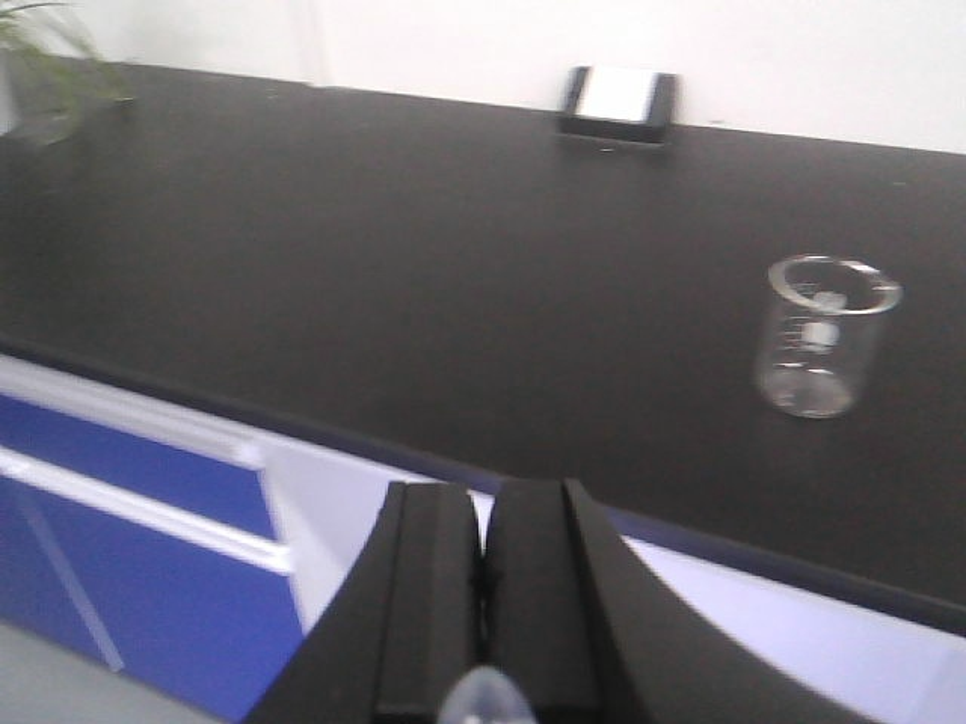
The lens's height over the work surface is 359 millimeters.
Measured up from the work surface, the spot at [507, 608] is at 280 millimeters.
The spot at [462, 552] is 277 millimeters above the work surface.
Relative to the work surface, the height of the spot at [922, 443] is 0 millimeters.
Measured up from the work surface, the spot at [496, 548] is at 276 millimeters.
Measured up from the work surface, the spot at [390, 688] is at 288 millimeters.
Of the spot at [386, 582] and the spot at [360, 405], the spot at [360, 405] is lower.
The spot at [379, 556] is 278 millimeters above the work surface.
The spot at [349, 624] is 284 millimeters above the work surface.
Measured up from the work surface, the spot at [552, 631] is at 281 millimeters.
